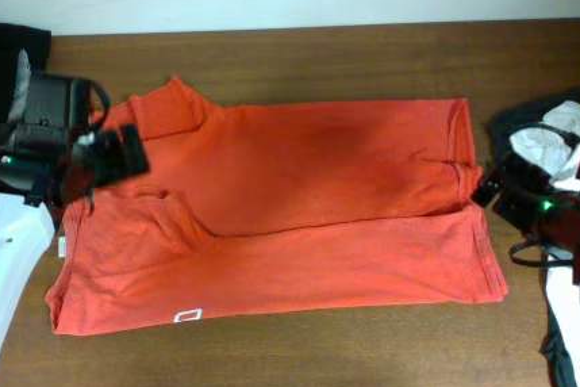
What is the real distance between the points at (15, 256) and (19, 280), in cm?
2.5
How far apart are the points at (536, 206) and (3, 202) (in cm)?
52.3
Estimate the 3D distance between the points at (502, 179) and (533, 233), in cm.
6.6
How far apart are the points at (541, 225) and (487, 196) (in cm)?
7.5
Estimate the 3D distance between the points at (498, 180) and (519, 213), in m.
0.042
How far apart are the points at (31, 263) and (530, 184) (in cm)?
51.3
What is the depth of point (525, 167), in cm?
66.2
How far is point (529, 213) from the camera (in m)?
0.652
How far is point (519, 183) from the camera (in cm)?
65.8
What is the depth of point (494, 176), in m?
0.678
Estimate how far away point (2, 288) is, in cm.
47.0
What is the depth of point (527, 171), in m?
0.655
